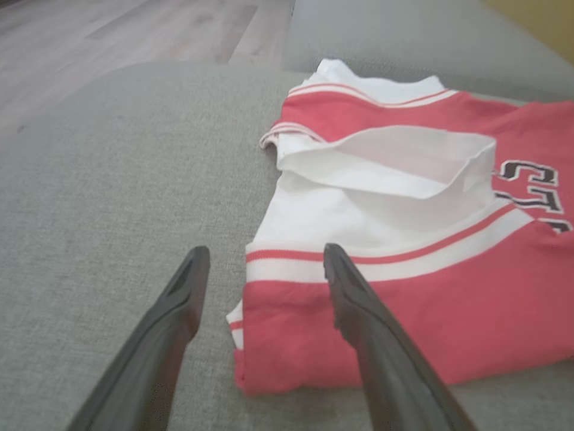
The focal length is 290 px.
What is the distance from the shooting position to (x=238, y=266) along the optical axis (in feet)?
0.473

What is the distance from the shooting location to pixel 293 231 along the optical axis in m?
0.140

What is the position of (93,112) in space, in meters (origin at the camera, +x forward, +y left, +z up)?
(0.244, 0.169, 0.091)

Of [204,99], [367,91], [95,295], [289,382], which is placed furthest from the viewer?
[367,91]

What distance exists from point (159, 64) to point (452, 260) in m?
0.354

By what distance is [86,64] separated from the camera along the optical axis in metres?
1.123

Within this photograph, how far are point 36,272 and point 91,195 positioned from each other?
2.18 inches

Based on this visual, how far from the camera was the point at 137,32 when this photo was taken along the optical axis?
1.428 metres

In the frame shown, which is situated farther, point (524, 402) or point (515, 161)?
point (515, 161)

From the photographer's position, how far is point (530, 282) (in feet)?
0.461

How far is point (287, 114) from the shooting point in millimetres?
238

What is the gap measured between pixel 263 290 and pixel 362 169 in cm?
9.2

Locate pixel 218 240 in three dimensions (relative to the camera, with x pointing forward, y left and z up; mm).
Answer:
(154, 37, -14)

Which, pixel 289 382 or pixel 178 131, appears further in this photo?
pixel 178 131

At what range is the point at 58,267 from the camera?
0.136 meters

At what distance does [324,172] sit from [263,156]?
5.7cm

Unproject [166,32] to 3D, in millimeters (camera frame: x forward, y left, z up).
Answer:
(1470, 615, 939)

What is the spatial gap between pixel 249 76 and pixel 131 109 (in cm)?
12.8

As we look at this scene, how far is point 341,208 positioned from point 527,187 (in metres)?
0.141

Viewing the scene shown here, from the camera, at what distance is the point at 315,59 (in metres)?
0.503

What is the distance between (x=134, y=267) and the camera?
0.457 feet

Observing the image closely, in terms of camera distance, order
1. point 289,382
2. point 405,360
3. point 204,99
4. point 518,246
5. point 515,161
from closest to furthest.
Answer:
1. point 405,360
2. point 289,382
3. point 518,246
4. point 515,161
5. point 204,99

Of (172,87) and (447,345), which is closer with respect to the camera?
(447,345)
